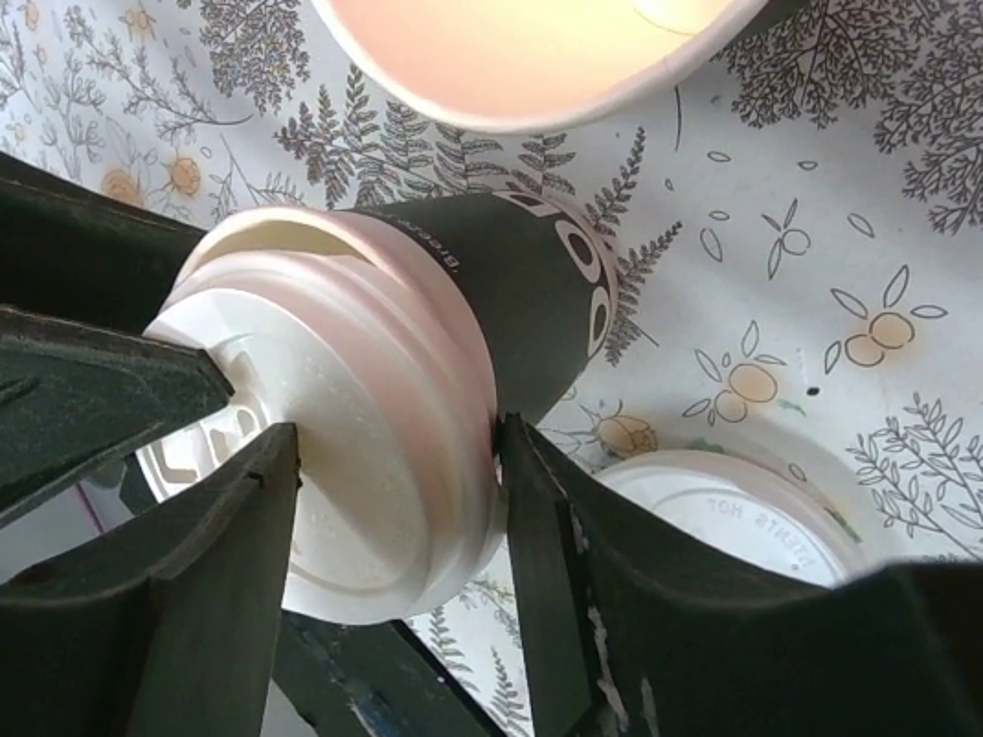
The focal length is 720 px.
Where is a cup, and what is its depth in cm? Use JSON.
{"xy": [395, 326], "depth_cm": 12.5}
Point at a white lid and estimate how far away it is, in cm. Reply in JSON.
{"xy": [392, 500], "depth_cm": 12.9}
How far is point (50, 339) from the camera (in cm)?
13.3
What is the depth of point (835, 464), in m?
0.196
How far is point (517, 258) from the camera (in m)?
0.167
